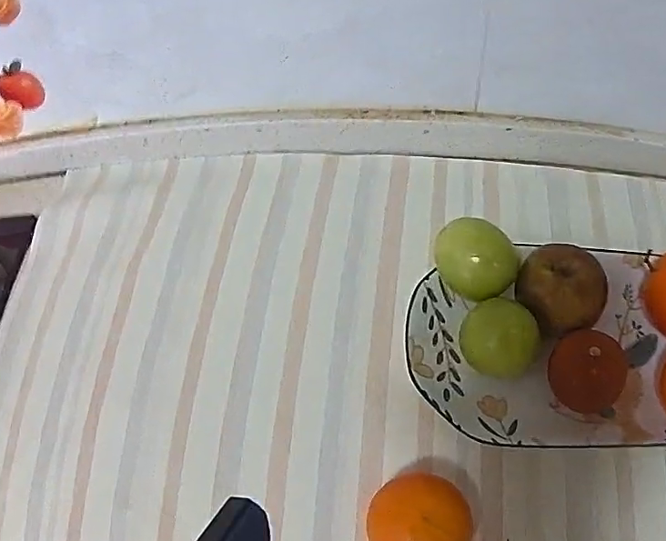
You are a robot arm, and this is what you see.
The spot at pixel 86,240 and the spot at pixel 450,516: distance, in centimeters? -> roughly 40.4 centimeters
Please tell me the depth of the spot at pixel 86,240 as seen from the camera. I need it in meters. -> roughly 0.496 meters
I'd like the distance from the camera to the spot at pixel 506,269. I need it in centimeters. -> roughly 35.1 centimeters
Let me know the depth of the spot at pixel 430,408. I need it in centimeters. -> roughly 36.8 centimeters
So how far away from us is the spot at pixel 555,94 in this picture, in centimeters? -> roughly 42.3 centimeters
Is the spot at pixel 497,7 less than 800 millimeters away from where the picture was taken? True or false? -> true
